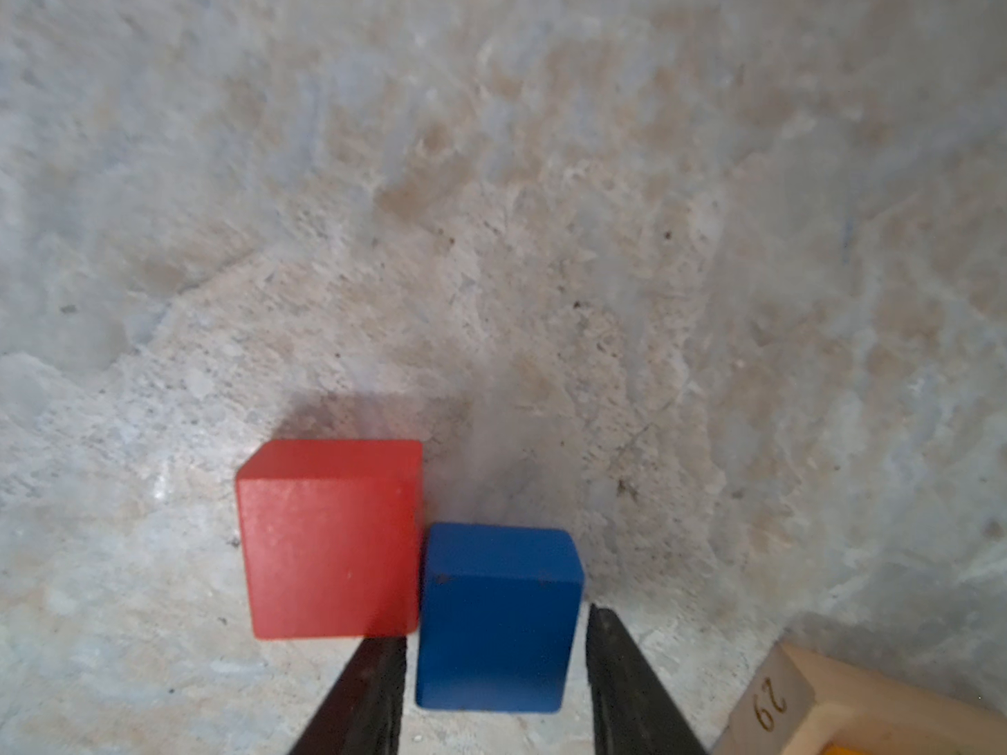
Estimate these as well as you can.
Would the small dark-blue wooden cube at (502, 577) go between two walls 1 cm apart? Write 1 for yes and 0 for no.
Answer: 0
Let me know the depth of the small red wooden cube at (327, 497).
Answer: 7.8 cm
